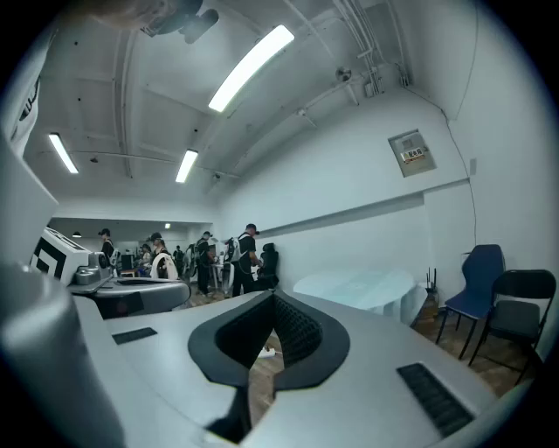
distance camera the tablecloth at pixel x=360, y=284 0.86m
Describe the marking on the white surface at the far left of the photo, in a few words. A black and white square pattern
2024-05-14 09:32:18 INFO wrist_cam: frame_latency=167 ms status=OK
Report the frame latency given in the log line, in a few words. 167 ms
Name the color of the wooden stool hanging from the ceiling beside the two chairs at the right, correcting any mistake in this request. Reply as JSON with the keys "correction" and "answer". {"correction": "No wooden stool hangs from the ceiling there; the two chairs at the right stand on the floor", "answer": "one chair is dark blue and the other is black"}
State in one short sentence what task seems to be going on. Several people wearing caps and backpack-like gear seem to be working with equipment in a large room, perhaps collecting data, though the exact task isn't clear.
